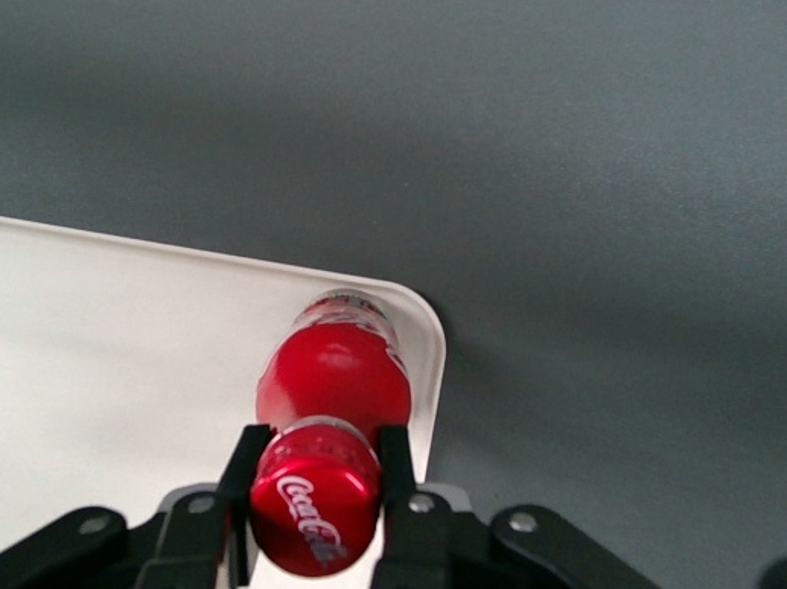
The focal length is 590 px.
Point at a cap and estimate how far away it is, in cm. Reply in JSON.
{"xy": [314, 499], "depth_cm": 11.8}
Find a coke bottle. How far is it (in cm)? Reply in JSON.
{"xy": [335, 379], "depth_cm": 16.4}
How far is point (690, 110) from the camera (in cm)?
30.2
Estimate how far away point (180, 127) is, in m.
0.32
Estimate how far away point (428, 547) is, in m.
0.09
